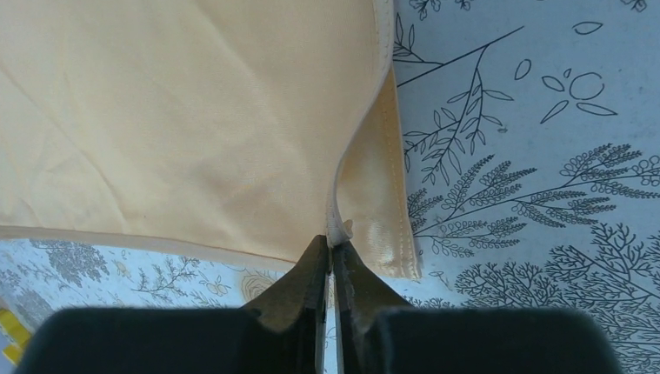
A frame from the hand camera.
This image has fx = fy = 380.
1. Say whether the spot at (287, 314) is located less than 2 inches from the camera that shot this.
No
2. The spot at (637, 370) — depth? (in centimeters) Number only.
13.9
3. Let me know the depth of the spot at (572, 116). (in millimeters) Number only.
111
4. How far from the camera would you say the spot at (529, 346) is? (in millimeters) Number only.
31
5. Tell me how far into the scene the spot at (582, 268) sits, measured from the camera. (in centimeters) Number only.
13.1
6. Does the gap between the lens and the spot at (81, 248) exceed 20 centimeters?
Yes
